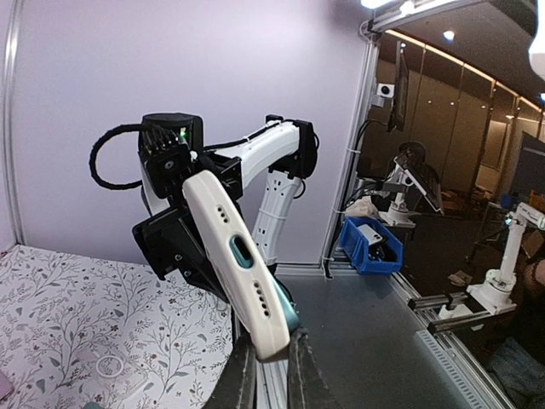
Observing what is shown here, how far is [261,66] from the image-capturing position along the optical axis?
680mm

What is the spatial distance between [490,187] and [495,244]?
206.7cm

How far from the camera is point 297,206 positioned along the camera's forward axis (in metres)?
0.830

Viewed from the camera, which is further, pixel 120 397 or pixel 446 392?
pixel 446 392

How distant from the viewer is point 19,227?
70.1 cm

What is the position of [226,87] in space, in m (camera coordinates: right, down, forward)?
(-0.108, -0.284, 0.687)

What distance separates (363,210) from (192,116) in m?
0.858

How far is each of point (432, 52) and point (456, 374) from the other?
3937mm

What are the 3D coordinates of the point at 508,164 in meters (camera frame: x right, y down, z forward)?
(3.699, -0.564, 3.423)

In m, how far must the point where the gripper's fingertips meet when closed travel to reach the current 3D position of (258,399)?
0.446

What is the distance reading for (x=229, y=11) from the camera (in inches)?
24.40

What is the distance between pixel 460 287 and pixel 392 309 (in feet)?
7.378

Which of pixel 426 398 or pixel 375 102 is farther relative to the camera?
pixel 375 102

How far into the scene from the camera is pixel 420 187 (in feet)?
2.126

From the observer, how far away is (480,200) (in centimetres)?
382.6

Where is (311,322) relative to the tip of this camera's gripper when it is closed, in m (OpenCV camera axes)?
(0.099, 0.240, 0.557)

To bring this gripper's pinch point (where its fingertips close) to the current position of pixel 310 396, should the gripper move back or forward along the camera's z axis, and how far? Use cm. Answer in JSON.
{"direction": "back", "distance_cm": 3.6}

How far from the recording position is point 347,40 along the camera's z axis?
0.680m

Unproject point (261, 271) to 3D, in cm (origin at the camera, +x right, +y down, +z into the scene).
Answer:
(-0.3, 2.4, 9.5)

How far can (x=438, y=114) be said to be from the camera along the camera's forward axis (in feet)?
11.066

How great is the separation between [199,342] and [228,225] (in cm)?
53.6

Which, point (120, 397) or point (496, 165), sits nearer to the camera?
point (120, 397)

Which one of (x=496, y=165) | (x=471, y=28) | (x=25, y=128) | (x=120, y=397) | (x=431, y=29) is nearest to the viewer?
(x=120, y=397)

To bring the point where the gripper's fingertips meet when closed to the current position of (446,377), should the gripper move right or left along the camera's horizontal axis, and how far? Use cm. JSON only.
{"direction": "right", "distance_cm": 39.7}

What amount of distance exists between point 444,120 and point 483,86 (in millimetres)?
964

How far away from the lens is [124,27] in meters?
0.590

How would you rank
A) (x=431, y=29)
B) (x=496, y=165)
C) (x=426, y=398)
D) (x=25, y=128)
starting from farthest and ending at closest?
(x=496, y=165), (x=431, y=29), (x=25, y=128), (x=426, y=398)
